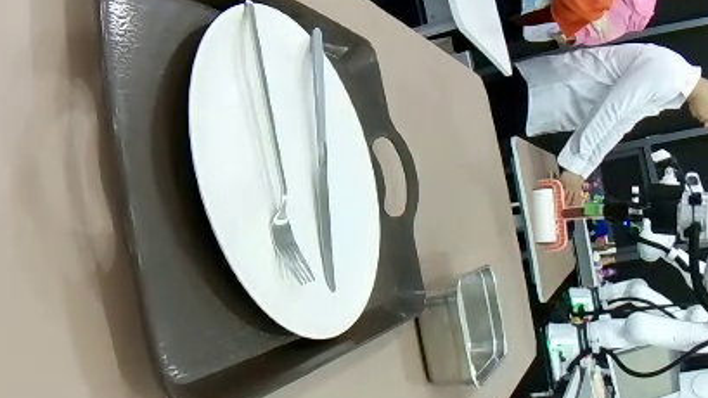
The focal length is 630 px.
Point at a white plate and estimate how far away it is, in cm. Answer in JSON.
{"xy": [220, 175], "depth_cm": 38.2}
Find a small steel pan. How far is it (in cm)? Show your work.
Position in the image: (463, 331)
Opposite edges: (453, 280), (469, 384)
Span in the image = √((469 - 453)² + (384 - 280)²) = 105 px
Physical span ≈ 11.5 cm
Depth = focal length · physical span / span in the image = 630 · 11.5 / 105 = 69.0 cm
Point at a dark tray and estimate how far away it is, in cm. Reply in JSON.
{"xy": [134, 89], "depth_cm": 34.1}
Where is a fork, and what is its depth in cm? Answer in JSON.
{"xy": [284, 234], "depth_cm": 44.4}
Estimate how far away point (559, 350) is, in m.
2.245
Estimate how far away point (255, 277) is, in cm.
39.7
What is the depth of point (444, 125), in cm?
91.9
